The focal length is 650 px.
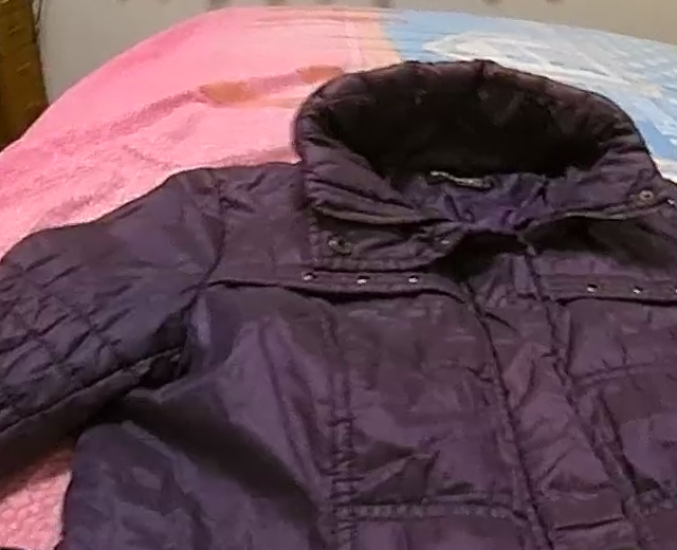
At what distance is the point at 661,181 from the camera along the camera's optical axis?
1.217 ft

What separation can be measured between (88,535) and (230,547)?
0.05 m

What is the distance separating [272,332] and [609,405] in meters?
0.15

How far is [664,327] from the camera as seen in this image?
31.2cm

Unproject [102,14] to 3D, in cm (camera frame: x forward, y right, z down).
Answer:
(201.2, -78.7, -91.7)

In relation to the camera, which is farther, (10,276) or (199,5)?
(199,5)

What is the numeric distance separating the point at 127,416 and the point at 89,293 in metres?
0.06

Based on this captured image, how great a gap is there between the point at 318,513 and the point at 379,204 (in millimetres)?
206

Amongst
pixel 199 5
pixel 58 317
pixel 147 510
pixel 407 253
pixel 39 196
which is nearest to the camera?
pixel 147 510

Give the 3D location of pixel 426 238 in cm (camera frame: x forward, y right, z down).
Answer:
(36.7, 5.0, -2.1)

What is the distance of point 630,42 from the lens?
1165 mm

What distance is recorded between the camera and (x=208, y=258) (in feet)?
1.08

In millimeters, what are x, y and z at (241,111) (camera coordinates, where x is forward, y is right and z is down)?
(608, -91, -158)

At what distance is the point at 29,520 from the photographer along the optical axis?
0.22m

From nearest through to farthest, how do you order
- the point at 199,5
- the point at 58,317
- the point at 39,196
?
the point at 58,317
the point at 39,196
the point at 199,5

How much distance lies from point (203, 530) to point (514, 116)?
1.193ft

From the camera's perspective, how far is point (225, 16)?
3.616 feet

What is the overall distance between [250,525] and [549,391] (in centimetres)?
14.0

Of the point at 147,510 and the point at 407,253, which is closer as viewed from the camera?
the point at 147,510

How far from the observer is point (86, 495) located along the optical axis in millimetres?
220

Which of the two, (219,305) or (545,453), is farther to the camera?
(219,305)

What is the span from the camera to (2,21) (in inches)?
69.24

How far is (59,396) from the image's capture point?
0.799 ft
